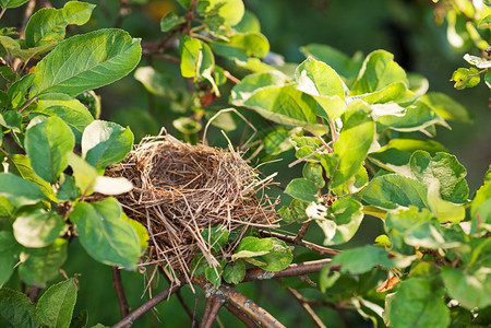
the green leaf at (86, 62) measured width ... 0.038 metres.
the green leaf at (86, 62) end-to-end length ... 0.080 metres.
